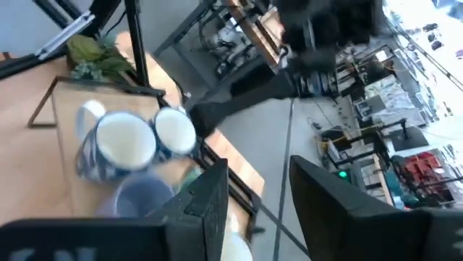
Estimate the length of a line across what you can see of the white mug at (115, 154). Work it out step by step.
Real size ~ 8.7 cm
Opposite edges: (115, 112), (116, 178)
Apparent size = sqrt((116 - 115)**2 + (178 - 112)**2) = 66 px
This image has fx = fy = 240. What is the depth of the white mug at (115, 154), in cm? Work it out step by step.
Depth = focal length * real size / apparent size = 240 * 8.7 / 66 = 31.6 cm
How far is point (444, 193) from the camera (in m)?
3.127
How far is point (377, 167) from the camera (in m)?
3.335
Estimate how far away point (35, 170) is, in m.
0.429
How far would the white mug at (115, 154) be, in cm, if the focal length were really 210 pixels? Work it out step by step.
Depth = focal length * real size / apparent size = 210 * 8.7 / 66 = 27.7 cm
